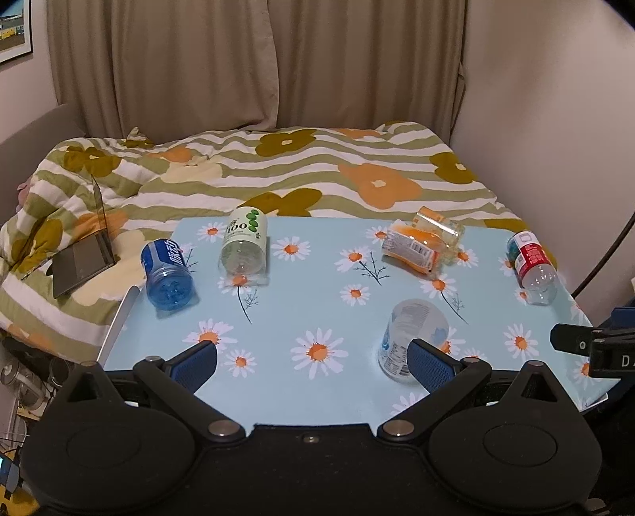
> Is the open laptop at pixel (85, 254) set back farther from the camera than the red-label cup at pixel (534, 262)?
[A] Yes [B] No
[A]
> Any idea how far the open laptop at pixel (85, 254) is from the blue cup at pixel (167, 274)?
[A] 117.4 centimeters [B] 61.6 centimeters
[B]
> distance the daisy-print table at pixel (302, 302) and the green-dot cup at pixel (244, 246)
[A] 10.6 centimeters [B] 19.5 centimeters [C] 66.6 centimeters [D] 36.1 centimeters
[A]
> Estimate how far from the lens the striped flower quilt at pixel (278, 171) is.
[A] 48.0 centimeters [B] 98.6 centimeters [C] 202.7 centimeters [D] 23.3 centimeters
[B]
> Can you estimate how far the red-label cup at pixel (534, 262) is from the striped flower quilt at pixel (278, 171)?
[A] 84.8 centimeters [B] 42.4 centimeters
[A]
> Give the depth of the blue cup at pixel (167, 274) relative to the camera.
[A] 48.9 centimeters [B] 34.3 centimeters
[B]
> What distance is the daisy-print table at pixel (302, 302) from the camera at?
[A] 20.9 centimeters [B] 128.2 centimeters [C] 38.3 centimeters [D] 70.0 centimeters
[C]
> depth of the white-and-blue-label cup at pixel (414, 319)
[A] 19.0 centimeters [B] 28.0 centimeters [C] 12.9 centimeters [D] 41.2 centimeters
[B]
